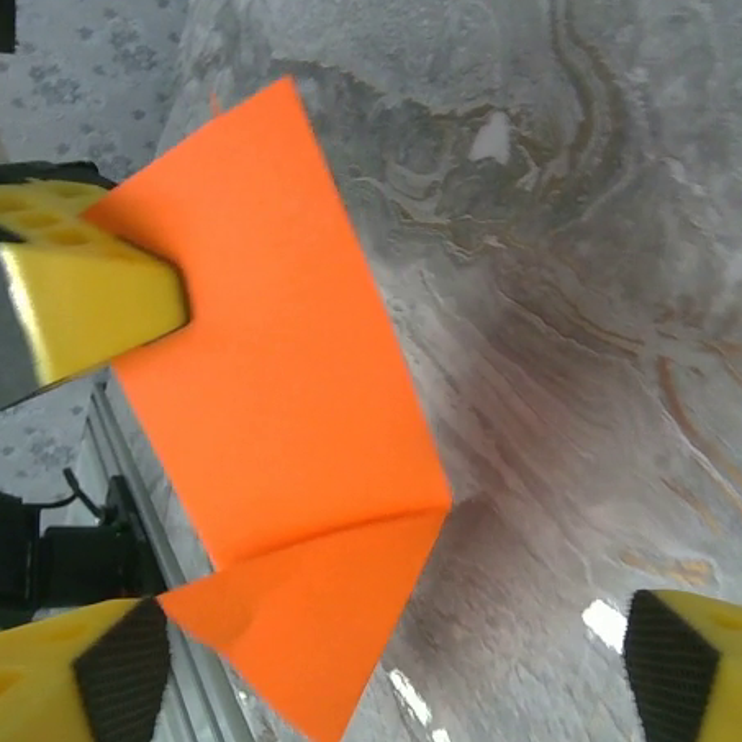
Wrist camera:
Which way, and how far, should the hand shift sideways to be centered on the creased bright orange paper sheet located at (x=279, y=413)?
1 in left
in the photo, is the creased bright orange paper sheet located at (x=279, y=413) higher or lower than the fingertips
higher
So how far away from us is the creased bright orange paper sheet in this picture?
approx. 6 in
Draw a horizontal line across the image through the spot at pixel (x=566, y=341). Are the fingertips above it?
no
